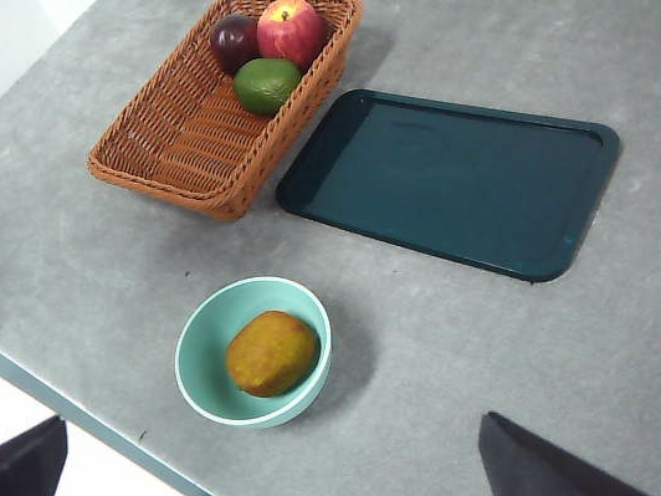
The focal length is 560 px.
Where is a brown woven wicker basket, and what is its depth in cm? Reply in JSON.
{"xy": [184, 146], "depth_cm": 62.0}
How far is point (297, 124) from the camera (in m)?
0.567
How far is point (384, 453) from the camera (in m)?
0.395
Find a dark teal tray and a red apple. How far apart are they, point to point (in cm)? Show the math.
Dark teal tray: pixel (491, 189), depth ≈ 47.6 cm
Red apple: pixel (290, 24), depth ≈ 56.2 cm
Difference across the image ≈ 24.7 cm
Depth difference = 56.2 − 47.6 = 8.6 cm
Straight-line distance = √(difference across the image² + depth difference²) = √(24.7² + 8.6²) = 26.2 cm
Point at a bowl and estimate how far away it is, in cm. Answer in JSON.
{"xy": [209, 390], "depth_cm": 42.5}
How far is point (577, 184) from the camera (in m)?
0.453
